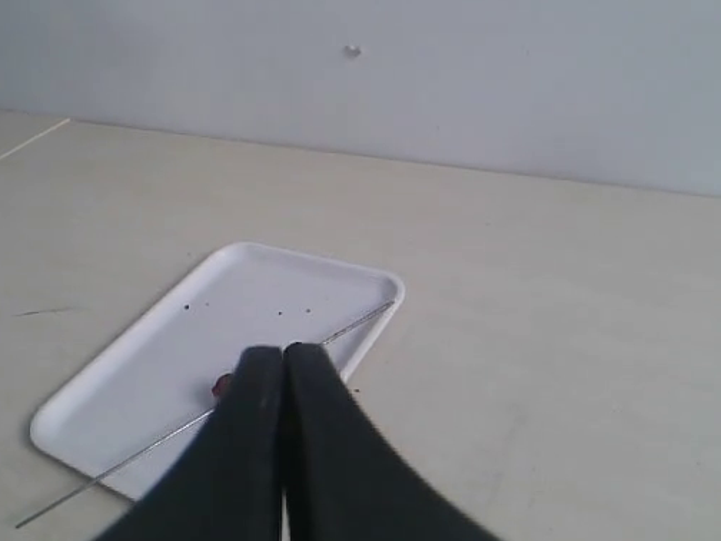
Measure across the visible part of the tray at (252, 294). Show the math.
True size ≈ 28.9 cm
Edges: (43, 405), (388, 273)
Size in pixels = sqrt((388 - 43)^2 + (405 - 273)^2) = 369 px
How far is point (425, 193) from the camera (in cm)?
71.1
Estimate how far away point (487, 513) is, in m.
0.400
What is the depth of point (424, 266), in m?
0.606
